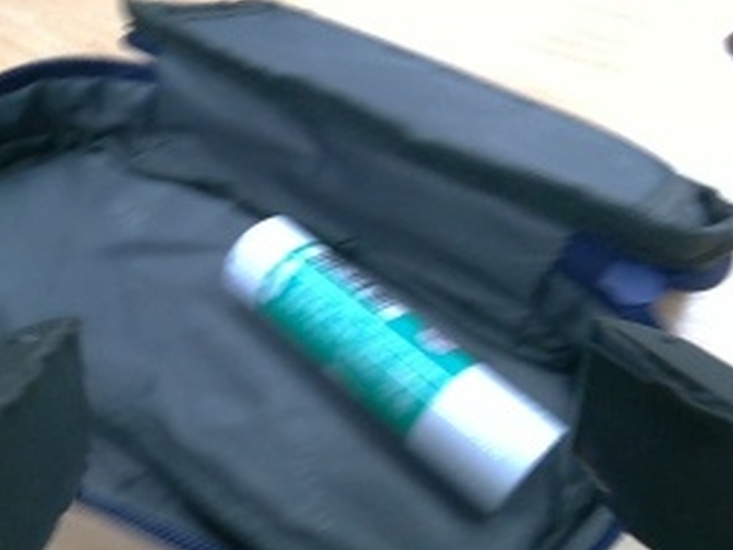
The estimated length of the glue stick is ten centimetres.
